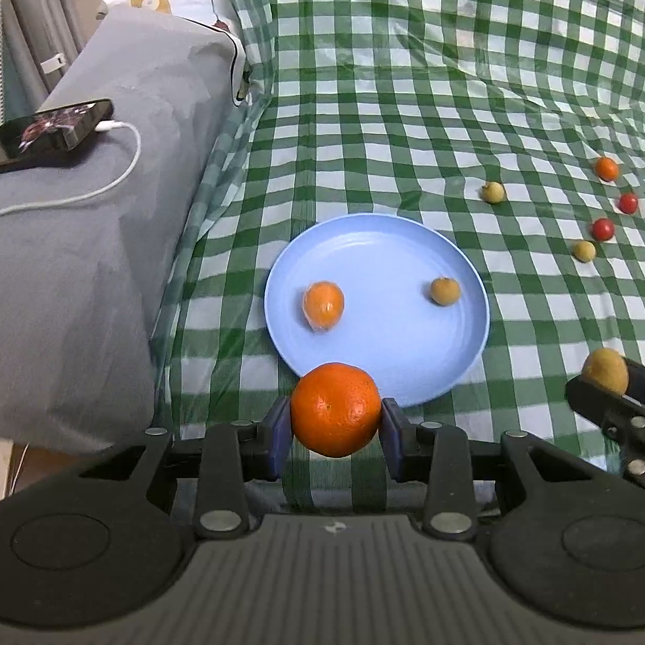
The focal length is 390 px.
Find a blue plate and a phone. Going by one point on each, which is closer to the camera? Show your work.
Blue plate: at (414, 346), depth ≈ 33.0 cm
Phone: at (39, 139), depth ≈ 22.9 cm
Depths: 22.9 < 33.0
Closer: phone
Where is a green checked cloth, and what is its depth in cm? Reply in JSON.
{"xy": [406, 84], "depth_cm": 53.8}
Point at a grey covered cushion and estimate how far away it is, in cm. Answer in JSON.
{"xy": [42, 305], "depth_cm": 19.6}
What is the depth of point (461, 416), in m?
0.31
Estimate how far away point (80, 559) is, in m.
0.04
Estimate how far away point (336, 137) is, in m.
0.47
